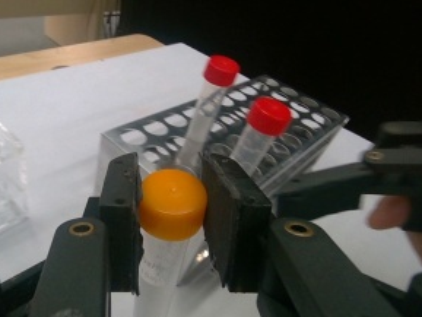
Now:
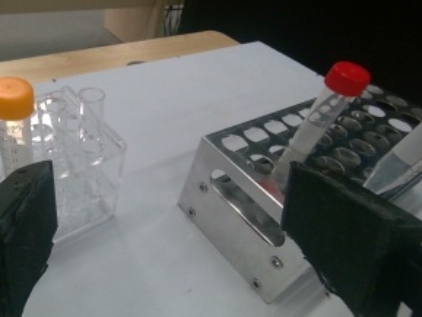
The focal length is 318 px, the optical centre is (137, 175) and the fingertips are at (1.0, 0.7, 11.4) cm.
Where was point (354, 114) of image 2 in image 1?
[249, 104]
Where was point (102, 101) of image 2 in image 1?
out of view
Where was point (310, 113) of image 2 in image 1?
[200, 104]
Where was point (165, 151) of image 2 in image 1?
[83, 151]
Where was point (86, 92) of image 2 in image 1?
out of view
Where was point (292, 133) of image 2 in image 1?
[188, 124]
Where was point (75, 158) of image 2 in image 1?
out of view
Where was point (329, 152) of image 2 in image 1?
[223, 140]
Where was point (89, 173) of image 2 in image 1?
out of view
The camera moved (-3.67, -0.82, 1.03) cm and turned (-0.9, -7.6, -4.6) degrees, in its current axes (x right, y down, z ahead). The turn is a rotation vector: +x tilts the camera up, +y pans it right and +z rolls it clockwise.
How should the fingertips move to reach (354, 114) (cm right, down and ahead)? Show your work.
Match in image 1: (249, 104)
Lens distortion: small
With the camera's turn undone = (249, 104) rotated by (0.9, 7.6, 4.6) degrees = (306, 106)
Disparity in x = 306 - 354 = -48 px
Pixels from centre = 306 - 137 = 169 px
Depth = (focal length * move right - pixels from centre * move ahead) / disparity = (318 * (-3.67) - 169 * 1.03) / (-48) = (-1167.06 - 174.07) / (-48) = -1341.13 / (-48) = 27.9 cm
Right of the camera: about 19.2 cm
Down from the camera: about -5.4 cm
From the fingertips = (right, down, depth) - fingertips = (19.2, -5.4, 27.9) - (1.0, 0.7, 11.4) = (18.2, -6.1, 16.5) cm
Between the fingers? no
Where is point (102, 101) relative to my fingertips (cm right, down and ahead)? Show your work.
Match in image 1: out of view, so can't triangulate
Depth: about 17.6 cm
Right of the camera = (x - centre x) * depth / focal length = (102 - 137) * 17.6 / 318 = -1.9 cm
Down from the camera = (y - centre y) * depth / focal length = (101 - 175) * 17.6 / 318 = -4.1 cm
From the fingertips = (right, down, depth) - fingertips = (-1.9, -4.1, 17.6) - (1.0, 0.7, 11.4) = (-2.9, -4.8, 6.2) cm
Between the fingers? no
